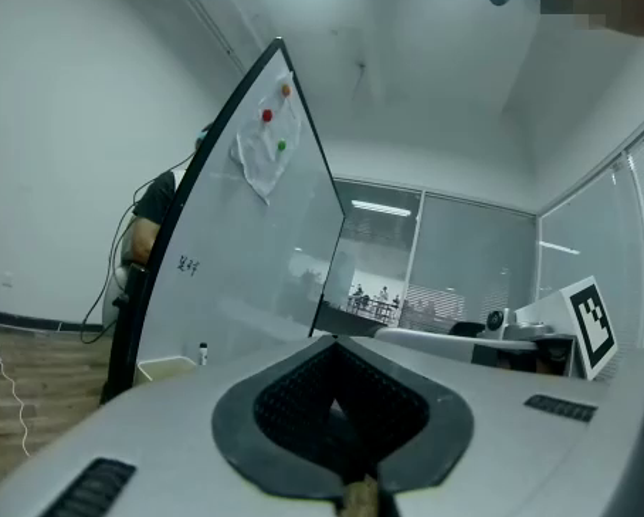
**Estimate the distance from the camera to pixel (500, 111).**
1.76 m.

**Estimate, in the real 3D scene, the distance from pixel (402, 181) to pixel (471, 165).**
0.81 m.

**which of pixel (148, 138) and pixel (379, 117) does the camera see from farther away**
Pixel (379, 117).

**How far from the camera would you say pixel (502, 112) is?**
1.76 m.

**How much distance separates the camera from pixel (471, 165)?**
1.86 m.

**Give me the direct distance from pixel (338, 64) to pixel (502, 112).**
2.15 m.

**Is distance camera to pixel (402, 181) smaller than 4.8 m?**
Yes.

